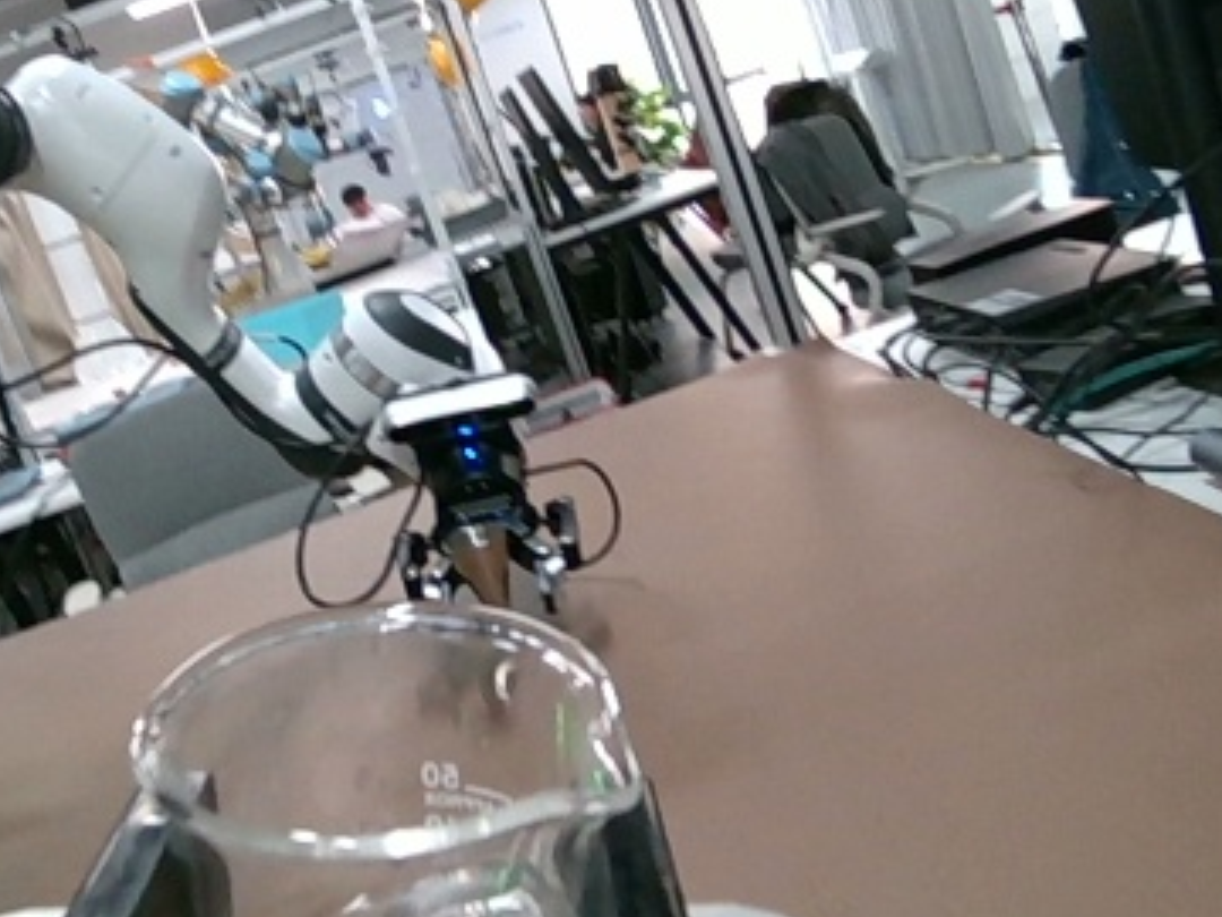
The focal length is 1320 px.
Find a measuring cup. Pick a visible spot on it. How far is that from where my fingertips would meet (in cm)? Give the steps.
Where the fingertips would meet: at (400, 833), depth ≈ 16.4 cm
Measuring cup: at (392, 782), depth ≈ 16.5 cm
Forward = object depth − fingertip depth = 16.5 − 16.4 = 0.1 cm
Right of the fingertips ≈ -0.1 cm
Down from the fingertips ≈ -0.6 cm
Straight-line distance = √(forward² + right² + down²) = √(0.1² + (-0.1)² + (-0.6)²) = 0.6 cm
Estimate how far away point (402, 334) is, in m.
1.006
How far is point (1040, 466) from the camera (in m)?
0.972
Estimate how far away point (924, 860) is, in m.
0.587
